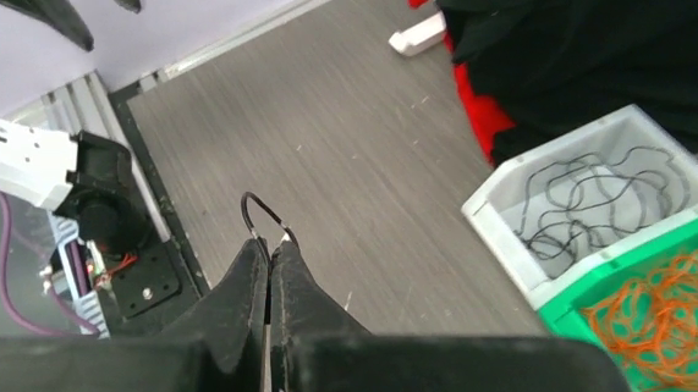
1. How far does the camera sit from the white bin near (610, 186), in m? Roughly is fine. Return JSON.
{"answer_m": 0.53}
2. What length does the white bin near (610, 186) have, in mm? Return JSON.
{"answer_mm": 187}
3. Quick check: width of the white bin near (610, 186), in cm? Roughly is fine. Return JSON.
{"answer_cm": 12}
